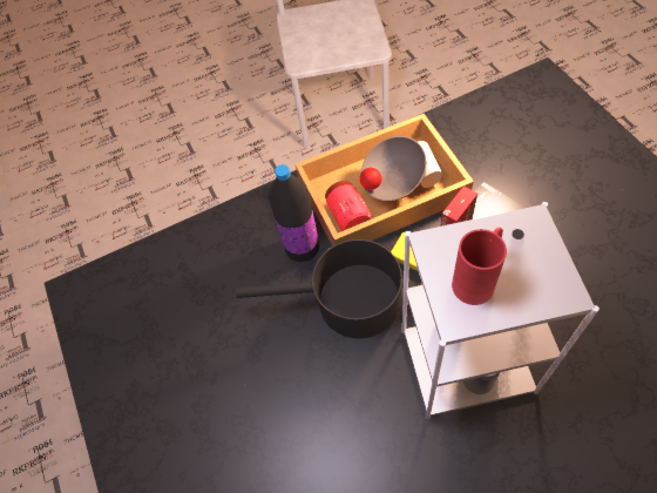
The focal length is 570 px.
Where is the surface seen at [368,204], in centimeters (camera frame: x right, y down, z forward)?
(10.6, -10.9, 149.9)

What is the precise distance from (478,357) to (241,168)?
1.845m

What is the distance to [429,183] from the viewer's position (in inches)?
58.25

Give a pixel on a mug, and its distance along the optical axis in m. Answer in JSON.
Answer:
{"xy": [480, 254], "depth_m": 0.861}

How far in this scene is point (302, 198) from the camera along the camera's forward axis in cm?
123.7

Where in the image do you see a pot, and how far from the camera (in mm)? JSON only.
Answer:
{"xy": [350, 288], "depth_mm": 1378}

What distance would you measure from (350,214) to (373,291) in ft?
0.642

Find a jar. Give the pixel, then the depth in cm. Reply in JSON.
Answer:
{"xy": [346, 204], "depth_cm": 140.4}

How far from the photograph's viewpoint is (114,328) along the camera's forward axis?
1389mm

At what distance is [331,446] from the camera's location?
1198 mm

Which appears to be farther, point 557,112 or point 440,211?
point 557,112

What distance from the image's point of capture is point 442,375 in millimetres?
1030

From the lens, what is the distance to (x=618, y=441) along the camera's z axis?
3.757 feet

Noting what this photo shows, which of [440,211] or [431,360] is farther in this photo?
[440,211]

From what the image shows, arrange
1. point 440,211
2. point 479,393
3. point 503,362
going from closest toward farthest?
point 503,362 < point 479,393 < point 440,211

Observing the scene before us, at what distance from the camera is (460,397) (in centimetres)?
120.9

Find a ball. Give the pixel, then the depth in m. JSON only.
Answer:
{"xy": [371, 179], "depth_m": 1.418}

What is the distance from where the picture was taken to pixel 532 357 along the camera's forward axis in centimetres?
103.0

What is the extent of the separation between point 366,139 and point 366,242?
0.345 metres

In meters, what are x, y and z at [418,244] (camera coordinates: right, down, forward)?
(0.148, -0.003, 0.937)

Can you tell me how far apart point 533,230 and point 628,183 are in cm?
70.2
